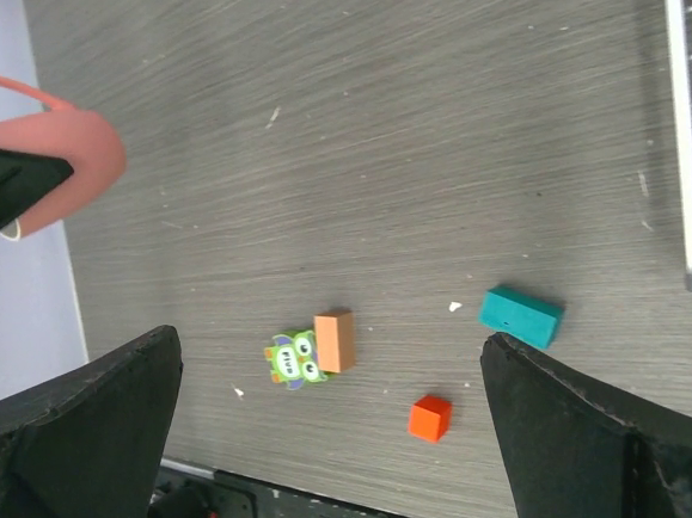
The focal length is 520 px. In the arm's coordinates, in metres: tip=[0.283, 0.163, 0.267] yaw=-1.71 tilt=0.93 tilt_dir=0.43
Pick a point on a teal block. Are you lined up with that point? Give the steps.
Teal block: at (516, 315)
Going straight down, the gripper lands at: (553, 268)
Offset right in the picture ≈ -0.017 m
Offset up in the picture ≈ -0.032 m
Picture right, in the arm's axes = (cos(yaw), sin(yaw)) = (cos(-1.71), sin(-1.71)) = (-0.139, -0.990)
Picture up, in the arm's axes = (-sin(yaw), cos(yaw)) = (0.990, -0.139)
Move = offset right · picture right + offset up · picture up = -0.017 · (-0.139, -0.990) + (-0.032) · (0.990, -0.139) = (-0.029, 0.021) m
New position = tip + move = (0.283, 0.163) + (-0.029, 0.021) = (0.254, 0.184) m
Distance to move = √((-0.029)² + 0.021²) = 0.036 m
Lined up (within 0.02 m)? 0.036 ≥ 0.02, so no
